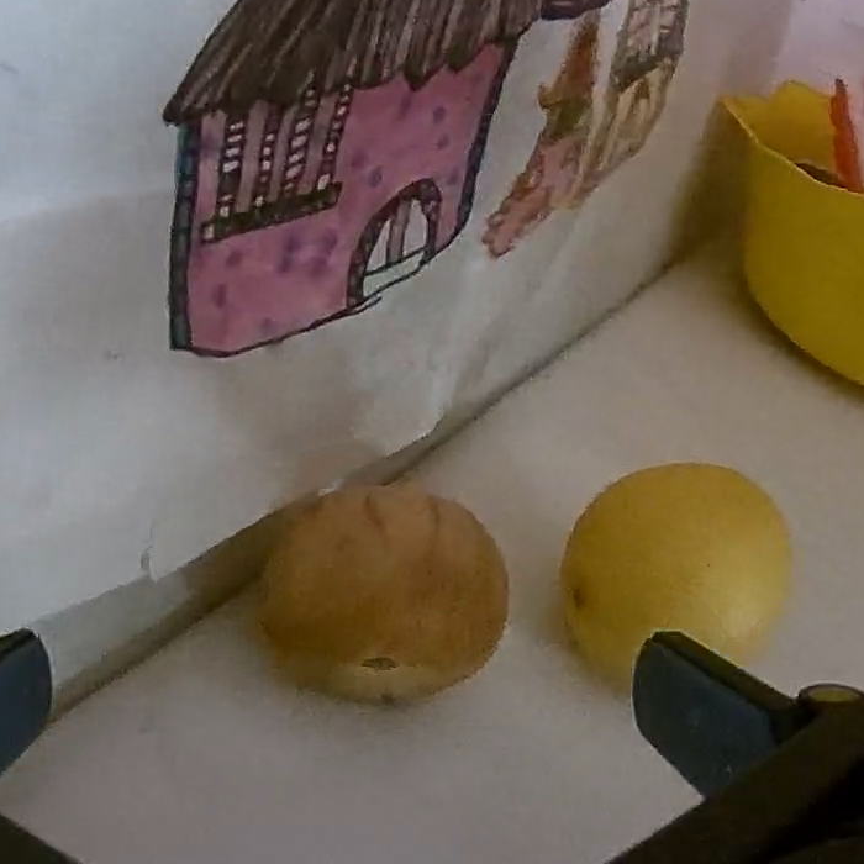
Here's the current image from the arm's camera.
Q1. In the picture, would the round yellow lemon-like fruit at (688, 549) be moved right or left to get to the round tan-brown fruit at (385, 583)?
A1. left

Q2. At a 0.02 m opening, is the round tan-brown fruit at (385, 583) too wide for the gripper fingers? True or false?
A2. true

